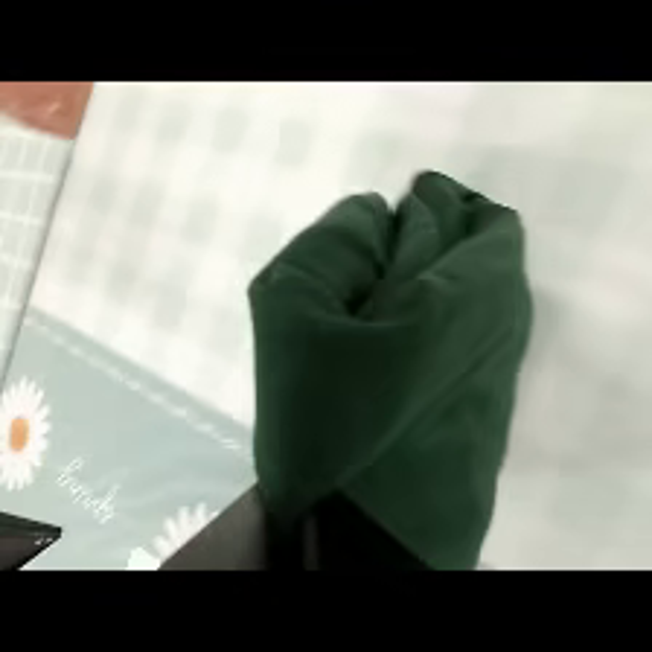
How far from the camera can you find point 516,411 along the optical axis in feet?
1.313

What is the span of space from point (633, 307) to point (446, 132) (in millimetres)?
165

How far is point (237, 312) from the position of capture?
553 millimetres

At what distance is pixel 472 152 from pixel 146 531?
416mm

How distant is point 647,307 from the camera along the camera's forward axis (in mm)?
357

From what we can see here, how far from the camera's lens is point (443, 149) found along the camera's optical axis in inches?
17.32

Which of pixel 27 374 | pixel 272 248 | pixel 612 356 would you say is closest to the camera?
pixel 612 356

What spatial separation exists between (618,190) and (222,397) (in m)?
0.325

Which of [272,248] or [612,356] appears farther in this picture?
[272,248]

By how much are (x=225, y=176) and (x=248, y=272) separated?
0.309 ft

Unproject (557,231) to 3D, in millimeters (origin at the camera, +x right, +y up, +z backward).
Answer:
(160, 76, -389)

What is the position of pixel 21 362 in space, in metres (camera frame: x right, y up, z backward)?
(-0.301, 0.000, -0.768)

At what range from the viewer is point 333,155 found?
502 mm

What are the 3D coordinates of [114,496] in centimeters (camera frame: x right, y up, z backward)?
(-16.0, -12.8, -63.6)

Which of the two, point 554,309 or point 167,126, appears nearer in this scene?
point 554,309

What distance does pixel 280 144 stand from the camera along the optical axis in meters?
0.538

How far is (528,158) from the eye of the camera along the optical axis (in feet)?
1.320

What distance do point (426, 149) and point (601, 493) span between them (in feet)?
0.796

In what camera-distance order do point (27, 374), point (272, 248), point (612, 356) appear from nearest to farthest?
point (612, 356) < point (272, 248) < point (27, 374)

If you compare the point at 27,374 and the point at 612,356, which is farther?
the point at 27,374

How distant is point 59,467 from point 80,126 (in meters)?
0.374

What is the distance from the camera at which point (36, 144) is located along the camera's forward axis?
79.1cm

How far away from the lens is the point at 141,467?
0.616 m
